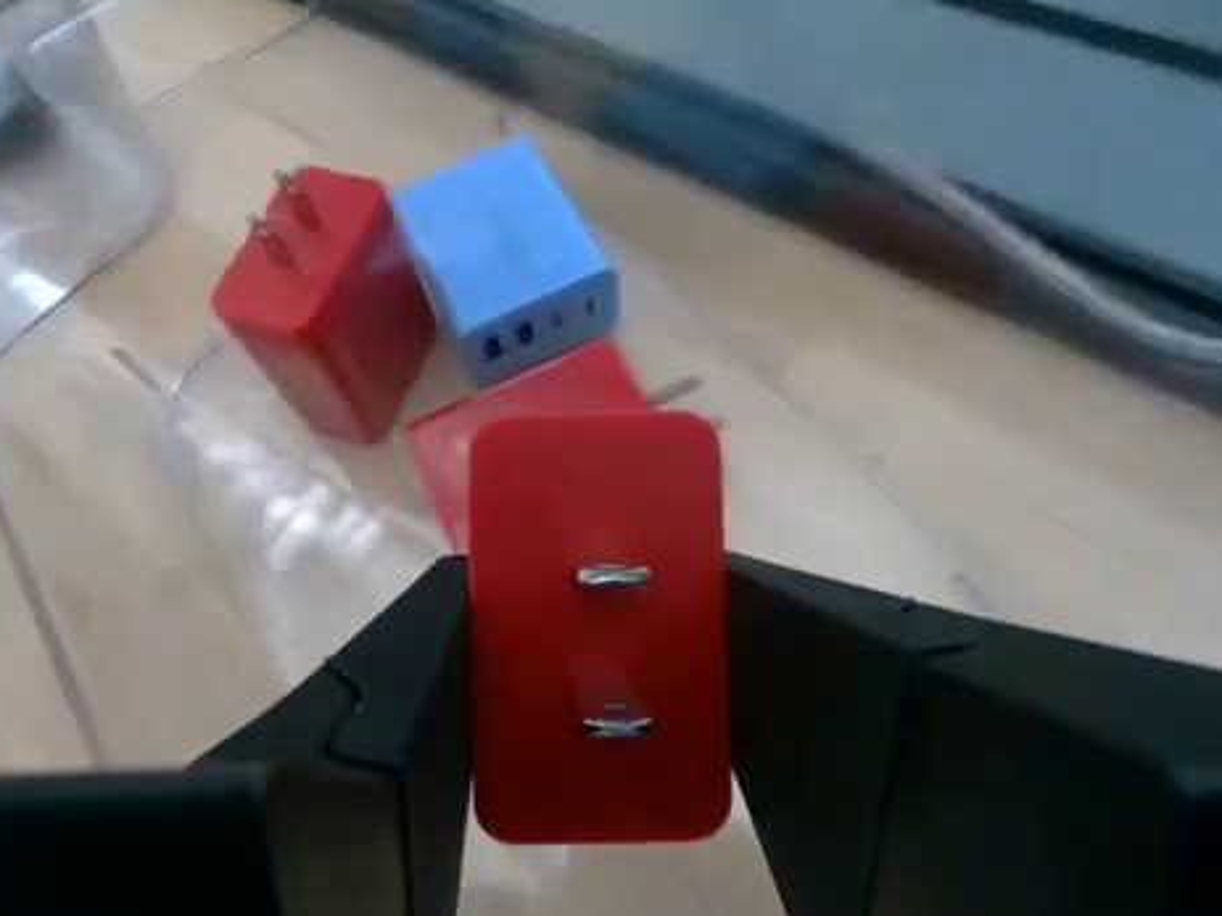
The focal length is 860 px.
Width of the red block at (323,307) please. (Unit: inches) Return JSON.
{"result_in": 2}
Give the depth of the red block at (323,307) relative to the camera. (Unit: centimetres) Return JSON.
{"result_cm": 20}
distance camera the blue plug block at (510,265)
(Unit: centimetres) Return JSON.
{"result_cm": 22}
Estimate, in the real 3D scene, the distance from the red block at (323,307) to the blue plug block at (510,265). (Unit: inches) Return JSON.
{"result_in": 2}
